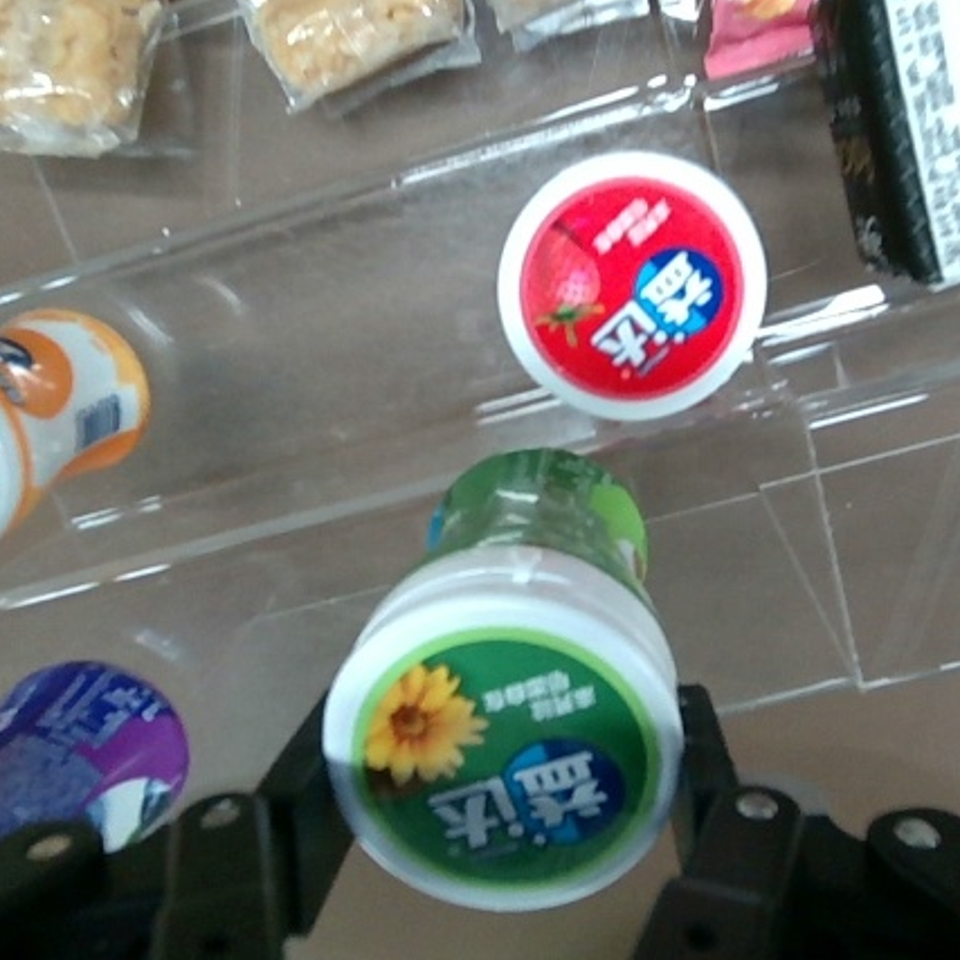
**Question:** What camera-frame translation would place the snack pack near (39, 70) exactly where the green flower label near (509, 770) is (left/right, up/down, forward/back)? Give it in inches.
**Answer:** right 6.4 in, then down 6.5 in, then back 5.8 in

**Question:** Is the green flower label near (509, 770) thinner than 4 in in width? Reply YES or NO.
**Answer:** YES

